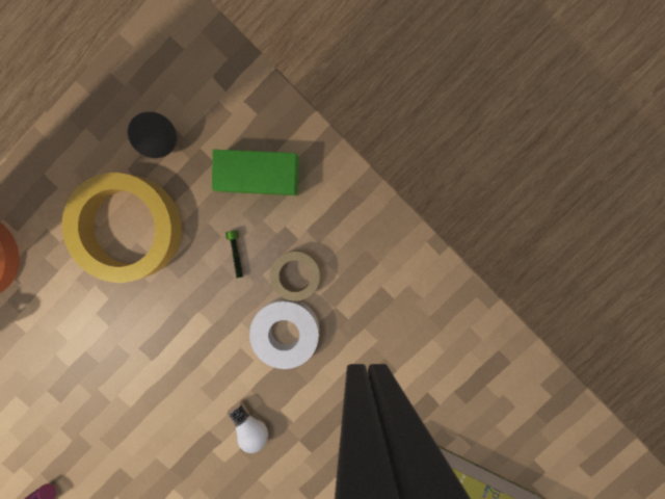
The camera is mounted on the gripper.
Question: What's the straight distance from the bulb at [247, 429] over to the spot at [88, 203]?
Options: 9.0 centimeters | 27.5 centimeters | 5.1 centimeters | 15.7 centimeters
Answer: 27.5 centimeters

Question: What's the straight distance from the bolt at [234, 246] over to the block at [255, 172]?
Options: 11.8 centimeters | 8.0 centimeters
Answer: 8.0 centimeters

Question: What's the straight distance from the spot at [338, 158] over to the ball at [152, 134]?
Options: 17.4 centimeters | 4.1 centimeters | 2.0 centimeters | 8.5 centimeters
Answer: 17.4 centimeters

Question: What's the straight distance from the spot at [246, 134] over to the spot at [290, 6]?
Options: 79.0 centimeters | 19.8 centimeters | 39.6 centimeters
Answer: 79.0 centimeters

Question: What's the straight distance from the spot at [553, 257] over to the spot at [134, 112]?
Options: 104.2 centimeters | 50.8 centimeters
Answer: 104.2 centimeters

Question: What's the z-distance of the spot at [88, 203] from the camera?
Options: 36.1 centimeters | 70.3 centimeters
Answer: 36.1 centimeters

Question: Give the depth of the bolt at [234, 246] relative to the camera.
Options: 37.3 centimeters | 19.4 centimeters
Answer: 37.3 centimeters

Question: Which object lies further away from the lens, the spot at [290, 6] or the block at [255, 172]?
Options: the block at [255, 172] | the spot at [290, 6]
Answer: the spot at [290, 6]

